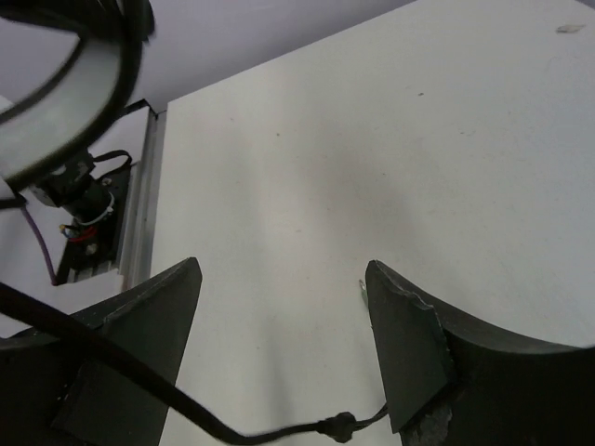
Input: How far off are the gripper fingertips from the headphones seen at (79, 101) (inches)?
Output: 4.2 inches.
